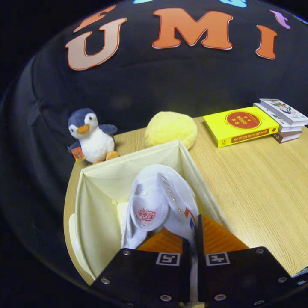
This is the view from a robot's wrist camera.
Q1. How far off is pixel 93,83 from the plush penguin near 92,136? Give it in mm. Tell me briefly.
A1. About 350mm apart.

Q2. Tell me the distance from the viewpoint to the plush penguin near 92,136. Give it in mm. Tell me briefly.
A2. Its depth is about 452mm.

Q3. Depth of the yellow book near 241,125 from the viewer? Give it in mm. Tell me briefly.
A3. Estimated at 416mm.

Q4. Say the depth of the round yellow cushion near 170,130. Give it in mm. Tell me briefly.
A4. That's 381mm.

